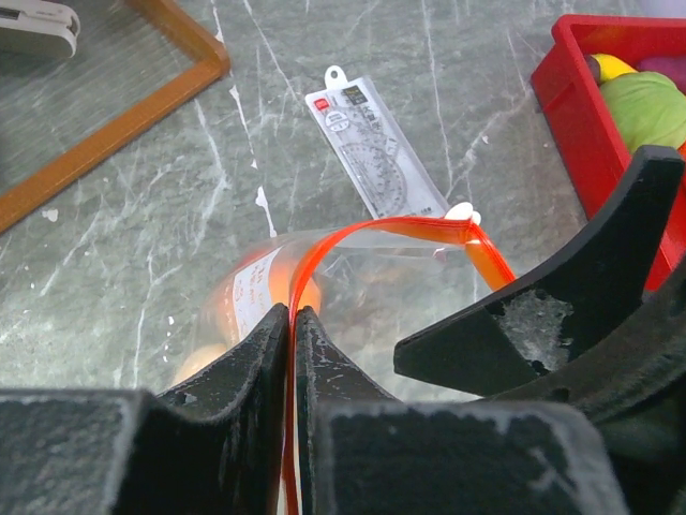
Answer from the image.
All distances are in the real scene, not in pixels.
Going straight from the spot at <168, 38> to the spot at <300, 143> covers 17 centimeters.
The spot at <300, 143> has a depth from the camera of 46 centimeters.
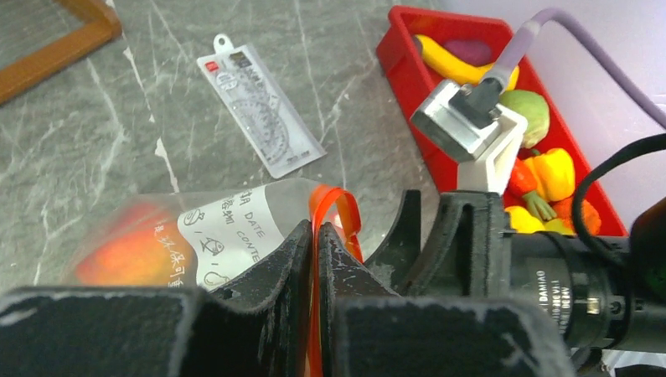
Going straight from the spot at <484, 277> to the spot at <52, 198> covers 35 centimeters.
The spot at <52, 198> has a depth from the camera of 31 centimeters.
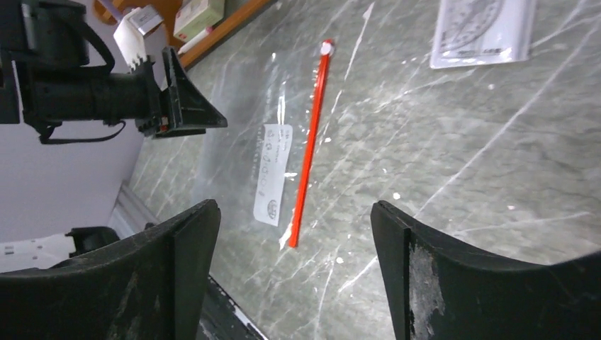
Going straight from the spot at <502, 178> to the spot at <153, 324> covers 27 centimeters.
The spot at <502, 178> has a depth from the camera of 26 centimeters.
